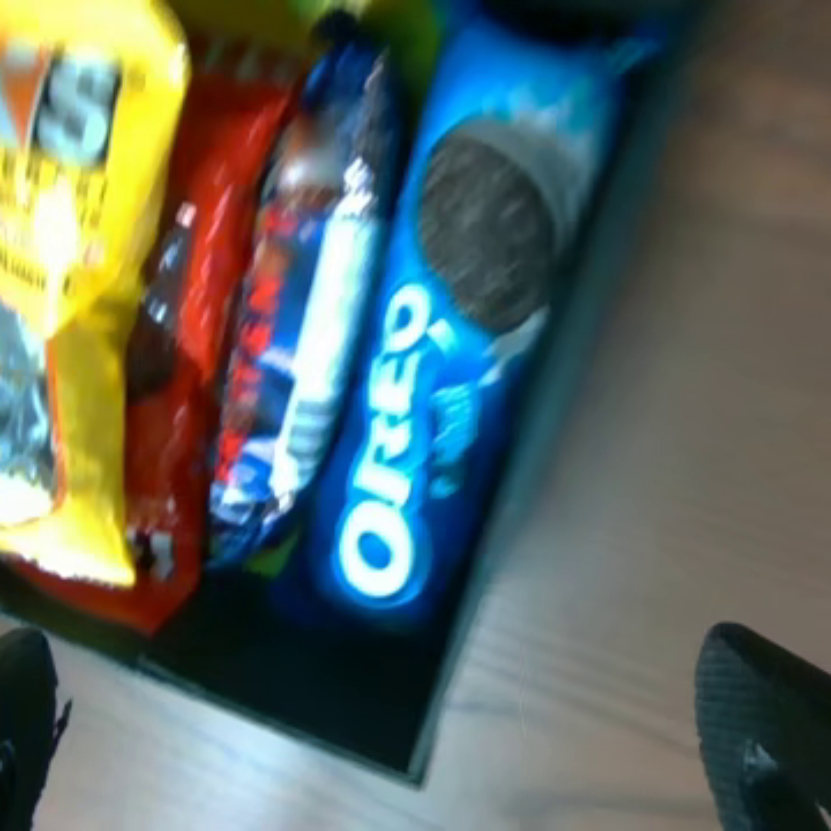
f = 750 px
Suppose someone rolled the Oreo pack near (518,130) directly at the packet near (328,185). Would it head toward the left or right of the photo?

left

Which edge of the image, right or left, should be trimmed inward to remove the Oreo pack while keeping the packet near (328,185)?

right

